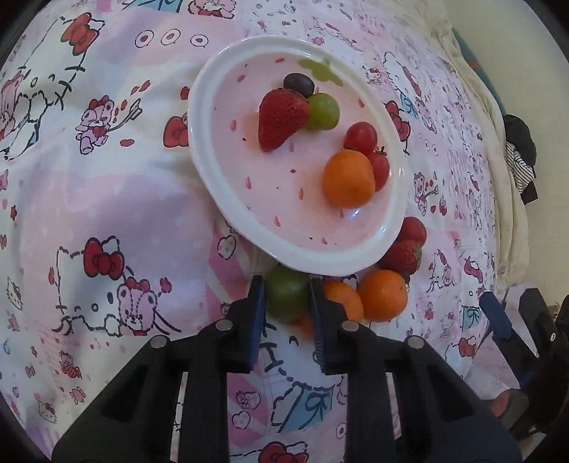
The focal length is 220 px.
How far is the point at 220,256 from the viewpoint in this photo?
0.12 metres

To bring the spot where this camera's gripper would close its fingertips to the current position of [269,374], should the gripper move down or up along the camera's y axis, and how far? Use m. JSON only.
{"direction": "down", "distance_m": 0.052}

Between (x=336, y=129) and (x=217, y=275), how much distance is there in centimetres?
16.0

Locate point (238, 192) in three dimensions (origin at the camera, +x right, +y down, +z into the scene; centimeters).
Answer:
(-2.7, -2.0, 12.3)

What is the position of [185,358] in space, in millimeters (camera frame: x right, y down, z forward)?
(-36, 47, 63)

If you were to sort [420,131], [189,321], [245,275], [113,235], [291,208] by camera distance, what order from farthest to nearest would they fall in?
[420,131], [291,208], [245,275], [189,321], [113,235]

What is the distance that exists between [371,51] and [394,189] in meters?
0.22

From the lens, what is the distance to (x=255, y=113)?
14.4 centimetres

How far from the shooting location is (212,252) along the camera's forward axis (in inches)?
4.50

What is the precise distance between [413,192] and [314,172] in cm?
14.0

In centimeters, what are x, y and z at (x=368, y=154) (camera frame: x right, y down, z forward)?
(7.0, -6.3, 17.0)

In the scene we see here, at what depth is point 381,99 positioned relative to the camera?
0.20 meters

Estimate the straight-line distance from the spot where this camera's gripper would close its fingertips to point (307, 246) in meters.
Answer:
0.03

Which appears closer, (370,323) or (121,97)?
(121,97)

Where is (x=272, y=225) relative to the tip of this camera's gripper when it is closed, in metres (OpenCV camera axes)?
(-0.008, -0.037, 0.001)

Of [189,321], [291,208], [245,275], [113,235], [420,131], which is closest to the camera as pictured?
[113,235]

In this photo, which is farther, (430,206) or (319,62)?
(430,206)

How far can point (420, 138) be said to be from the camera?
0.23 metres

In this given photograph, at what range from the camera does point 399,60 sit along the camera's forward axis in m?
0.26

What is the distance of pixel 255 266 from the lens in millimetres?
127

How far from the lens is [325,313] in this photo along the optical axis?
8.7cm

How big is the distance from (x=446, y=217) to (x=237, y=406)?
0.33 meters

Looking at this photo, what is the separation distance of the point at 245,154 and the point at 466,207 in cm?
37.9

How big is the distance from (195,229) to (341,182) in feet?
0.32

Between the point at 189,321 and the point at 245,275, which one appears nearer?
the point at 189,321

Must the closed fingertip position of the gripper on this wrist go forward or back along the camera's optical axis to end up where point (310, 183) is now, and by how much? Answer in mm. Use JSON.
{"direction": "forward", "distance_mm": 32}

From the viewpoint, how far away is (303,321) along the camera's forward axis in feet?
0.43
